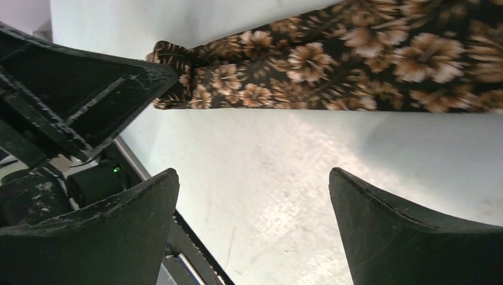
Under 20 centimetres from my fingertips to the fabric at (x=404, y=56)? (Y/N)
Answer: Y
